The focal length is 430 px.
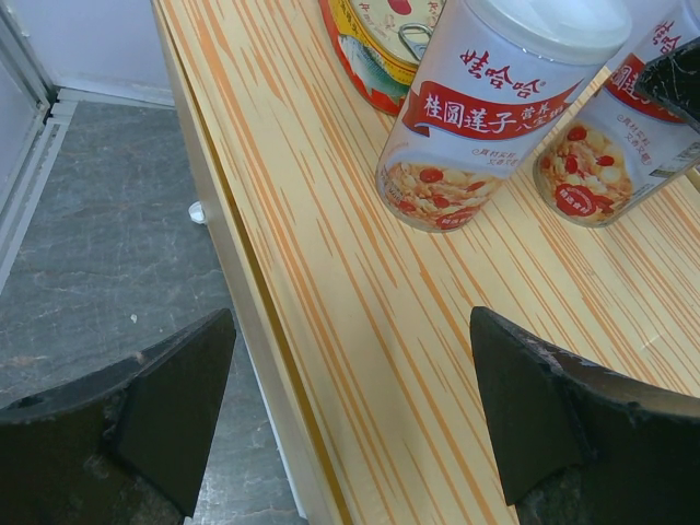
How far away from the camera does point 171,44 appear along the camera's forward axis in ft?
0.83

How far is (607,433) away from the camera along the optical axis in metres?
0.07

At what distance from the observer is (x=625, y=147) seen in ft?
0.70

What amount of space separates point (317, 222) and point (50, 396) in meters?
0.15

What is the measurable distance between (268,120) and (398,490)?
19.8 centimetres

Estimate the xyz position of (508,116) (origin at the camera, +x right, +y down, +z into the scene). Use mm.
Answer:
(58, -56, 164)

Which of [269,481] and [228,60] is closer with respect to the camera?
[228,60]

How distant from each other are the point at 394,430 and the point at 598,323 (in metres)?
0.13

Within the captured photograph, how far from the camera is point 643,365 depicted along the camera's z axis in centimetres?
22.3

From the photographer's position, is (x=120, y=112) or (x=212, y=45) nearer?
(x=212, y=45)

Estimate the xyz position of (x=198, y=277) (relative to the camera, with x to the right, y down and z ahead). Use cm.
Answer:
(-19.4, 1.9, 52.3)

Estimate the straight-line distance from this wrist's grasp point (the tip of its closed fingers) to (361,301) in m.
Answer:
0.06

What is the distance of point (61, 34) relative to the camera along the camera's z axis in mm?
570

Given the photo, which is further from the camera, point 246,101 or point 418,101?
point 246,101

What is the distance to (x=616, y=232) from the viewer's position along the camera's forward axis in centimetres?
26.6

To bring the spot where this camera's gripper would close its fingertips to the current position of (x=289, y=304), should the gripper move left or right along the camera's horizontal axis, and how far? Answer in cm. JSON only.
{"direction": "left", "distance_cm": 2.8}

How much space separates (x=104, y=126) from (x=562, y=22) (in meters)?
0.65

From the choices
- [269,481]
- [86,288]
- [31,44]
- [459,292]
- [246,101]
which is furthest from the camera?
[31,44]

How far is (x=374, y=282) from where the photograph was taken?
0.21 metres

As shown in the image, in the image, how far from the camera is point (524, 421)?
0.332ft

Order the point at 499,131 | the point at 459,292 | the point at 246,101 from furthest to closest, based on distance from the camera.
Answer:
1. the point at 246,101
2. the point at 459,292
3. the point at 499,131

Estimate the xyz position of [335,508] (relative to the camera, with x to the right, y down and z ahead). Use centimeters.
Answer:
(-0.8, 9.5, 16.3)

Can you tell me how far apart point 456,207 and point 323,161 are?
79mm

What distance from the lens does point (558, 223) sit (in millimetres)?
260

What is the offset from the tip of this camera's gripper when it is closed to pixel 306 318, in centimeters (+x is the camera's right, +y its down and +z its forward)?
(-2.0, 0.6, 4.3)

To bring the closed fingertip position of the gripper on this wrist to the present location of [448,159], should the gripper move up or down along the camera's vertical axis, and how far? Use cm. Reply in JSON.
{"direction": "up", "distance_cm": 6.5}

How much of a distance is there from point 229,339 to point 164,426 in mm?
51
